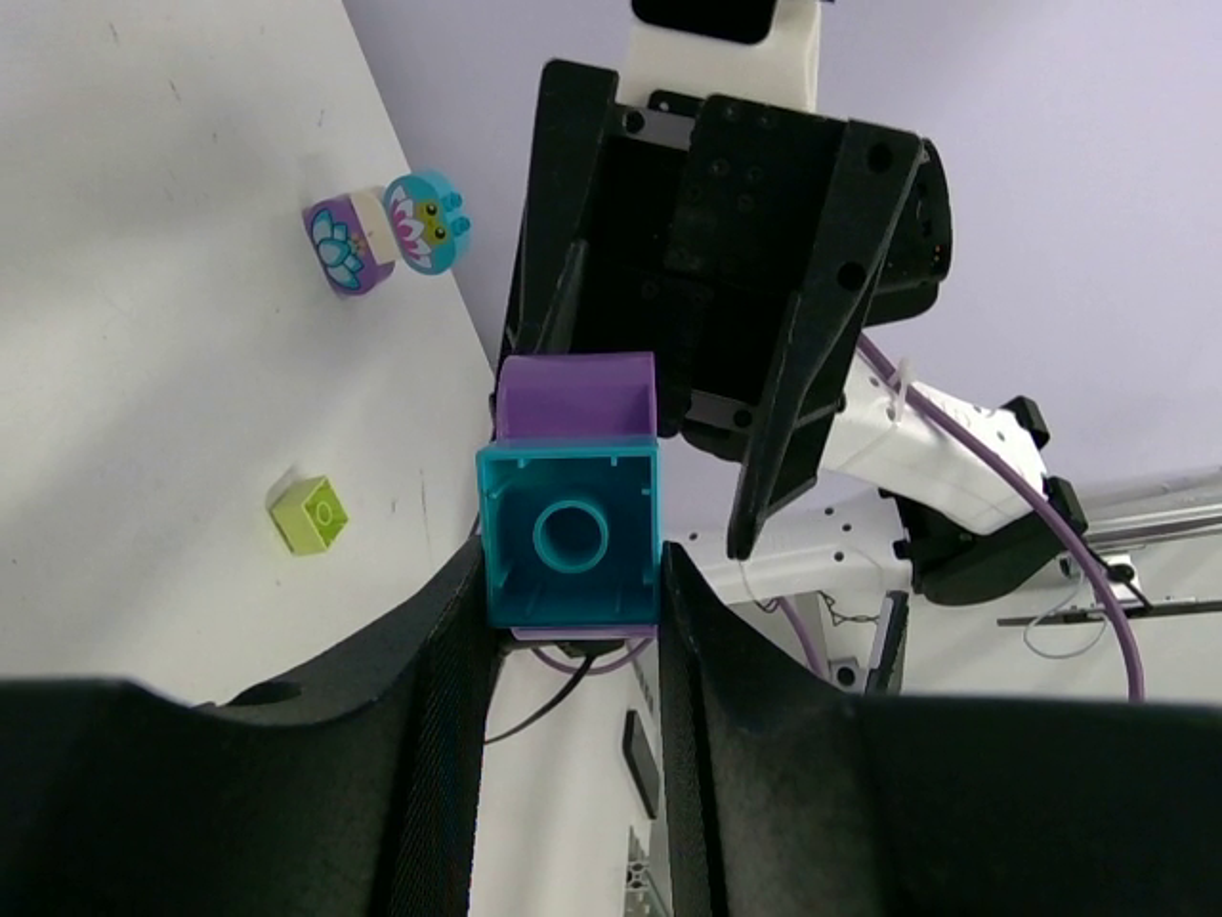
Compared with the purple lego at [600, 392], which side edge of the frame is the lime green lego at [312, 516] farther from, right or left?
right
If the image were rotated 180 degrees, which side would the lime green lego at [312, 516] be on, right or left?
right
